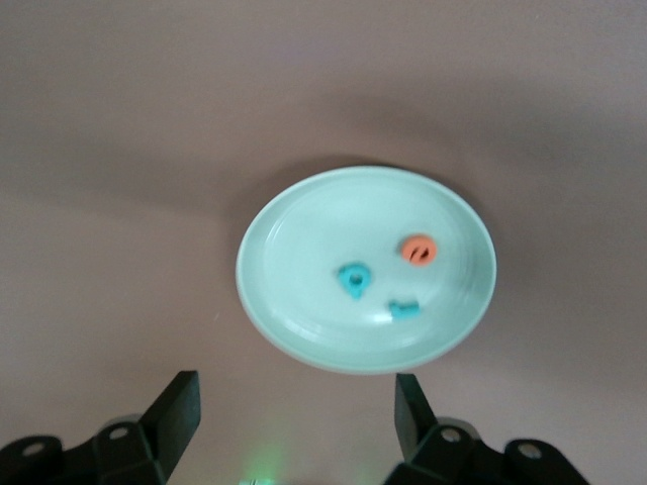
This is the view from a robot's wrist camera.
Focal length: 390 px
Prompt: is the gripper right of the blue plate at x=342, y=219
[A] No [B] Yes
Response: [A] No

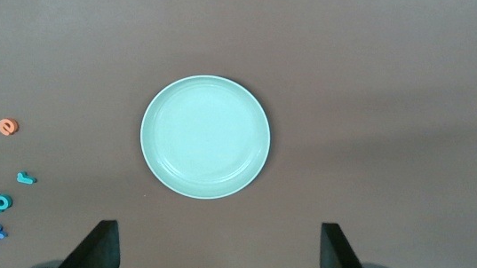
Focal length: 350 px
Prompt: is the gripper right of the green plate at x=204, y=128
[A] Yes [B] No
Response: [A] Yes

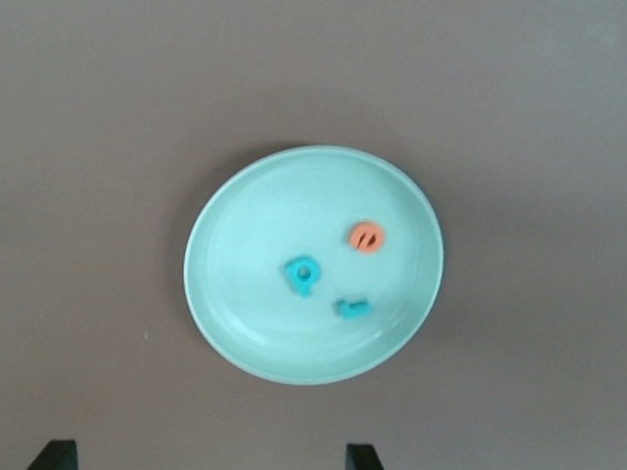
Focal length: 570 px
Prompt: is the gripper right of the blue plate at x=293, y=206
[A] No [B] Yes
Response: [A] No

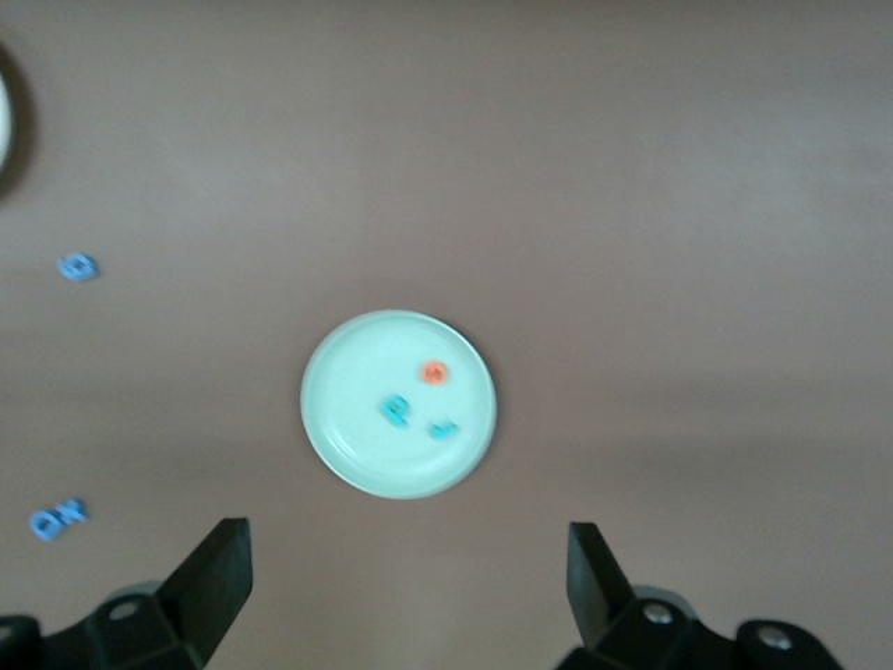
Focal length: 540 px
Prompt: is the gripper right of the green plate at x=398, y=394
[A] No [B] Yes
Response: [B] Yes

